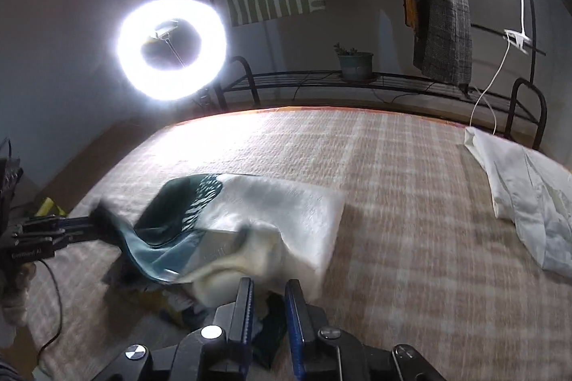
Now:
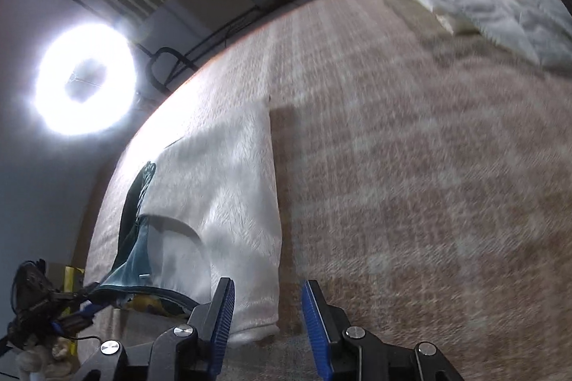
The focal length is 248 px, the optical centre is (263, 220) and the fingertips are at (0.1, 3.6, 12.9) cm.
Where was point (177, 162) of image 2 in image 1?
[244, 196]
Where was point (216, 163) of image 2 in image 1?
[284, 221]
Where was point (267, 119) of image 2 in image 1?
[340, 212]
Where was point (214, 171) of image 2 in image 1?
[280, 228]
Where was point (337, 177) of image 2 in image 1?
[378, 292]
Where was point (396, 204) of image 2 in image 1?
[410, 329]
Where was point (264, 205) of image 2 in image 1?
[316, 281]
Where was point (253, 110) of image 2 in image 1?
[333, 196]
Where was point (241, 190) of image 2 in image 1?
[300, 258]
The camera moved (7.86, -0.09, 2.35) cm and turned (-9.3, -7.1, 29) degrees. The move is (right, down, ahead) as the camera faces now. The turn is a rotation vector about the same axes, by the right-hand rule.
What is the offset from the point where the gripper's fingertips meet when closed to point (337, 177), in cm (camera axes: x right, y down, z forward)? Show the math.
Same point in image 1: (378, 292)
Lens distortion: too large to triangulate
Depth by eye ≈ 14.5 cm
Right of the camera ≈ 4.5 cm
Down from the camera ≈ -2.6 cm
From the fingertips = (right, down, depth) − fingertips = (4.5, -2.6, 14.5) − (0.1, 3.6, 12.9) = (4.4, -6.2, 1.6) cm
Between the fingers? no
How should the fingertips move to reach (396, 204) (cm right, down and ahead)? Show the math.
Same point in image 1: (410, 329)
Lens distortion: too large to triangulate
Depth by eye ≈ 11.6 cm
Right of the camera ≈ 6.9 cm
Down from the camera ≈ -0.8 cm
From the fingertips = (right, down, depth) − fingertips = (6.9, -0.8, 11.6) − (0.1, 3.6, 12.9) = (6.8, -4.4, -1.3) cm
Between the fingers? no
